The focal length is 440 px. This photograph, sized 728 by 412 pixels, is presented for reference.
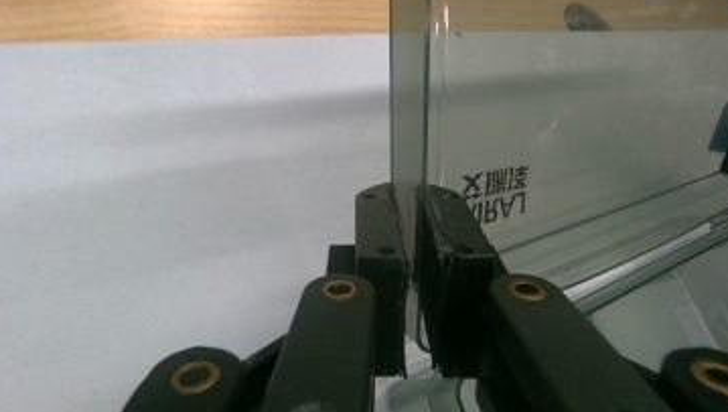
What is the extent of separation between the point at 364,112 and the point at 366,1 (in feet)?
0.298

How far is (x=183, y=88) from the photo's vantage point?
0.488 ft

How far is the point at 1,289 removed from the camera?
4.25 inches

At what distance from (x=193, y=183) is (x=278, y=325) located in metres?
0.051

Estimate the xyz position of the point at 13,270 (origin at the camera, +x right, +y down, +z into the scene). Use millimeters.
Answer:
(-90, 17, 110)

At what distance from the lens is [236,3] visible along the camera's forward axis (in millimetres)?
199

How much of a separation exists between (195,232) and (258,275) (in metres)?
0.023

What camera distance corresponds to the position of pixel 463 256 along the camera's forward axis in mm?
77

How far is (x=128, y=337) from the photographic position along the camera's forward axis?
0.114 metres

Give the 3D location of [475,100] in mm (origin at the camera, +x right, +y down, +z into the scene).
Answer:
(35, -33, 139)

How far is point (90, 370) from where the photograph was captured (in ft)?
0.356

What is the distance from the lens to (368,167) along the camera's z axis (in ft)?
0.545

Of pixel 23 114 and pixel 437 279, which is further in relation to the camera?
pixel 23 114

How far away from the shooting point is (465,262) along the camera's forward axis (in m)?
0.077

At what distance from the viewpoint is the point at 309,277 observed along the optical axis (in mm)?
140

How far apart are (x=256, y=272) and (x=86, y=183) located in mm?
55

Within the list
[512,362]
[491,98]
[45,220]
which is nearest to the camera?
[512,362]

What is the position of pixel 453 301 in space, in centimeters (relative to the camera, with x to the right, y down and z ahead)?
(1.6, 1.7, 7.9)

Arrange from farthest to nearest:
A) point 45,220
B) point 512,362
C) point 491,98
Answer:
1. point 491,98
2. point 45,220
3. point 512,362

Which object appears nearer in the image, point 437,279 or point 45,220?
point 437,279

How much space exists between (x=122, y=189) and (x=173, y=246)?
0.023 meters

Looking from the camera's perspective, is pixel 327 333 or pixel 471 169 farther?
pixel 471 169
